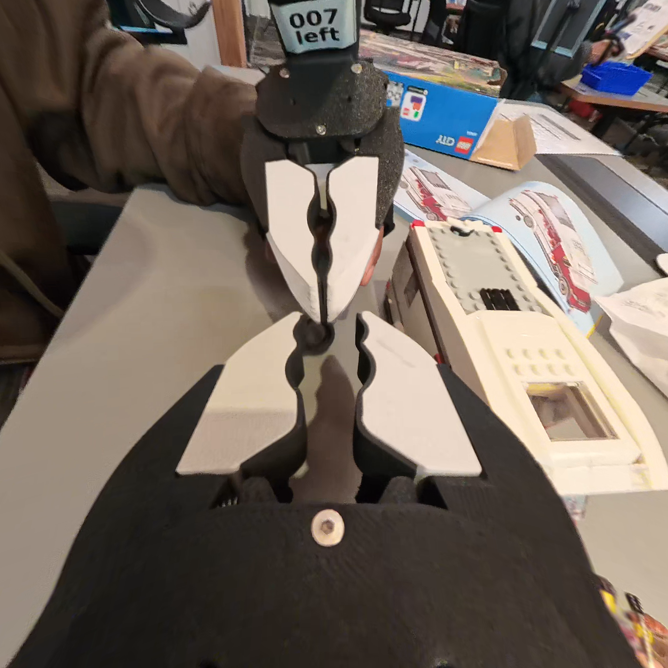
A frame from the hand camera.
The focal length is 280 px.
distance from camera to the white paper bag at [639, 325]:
23cm.
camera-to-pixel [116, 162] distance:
26cm.
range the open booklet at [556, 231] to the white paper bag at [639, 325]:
11cm.
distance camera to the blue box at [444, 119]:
39cm.
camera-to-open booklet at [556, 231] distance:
27cm.
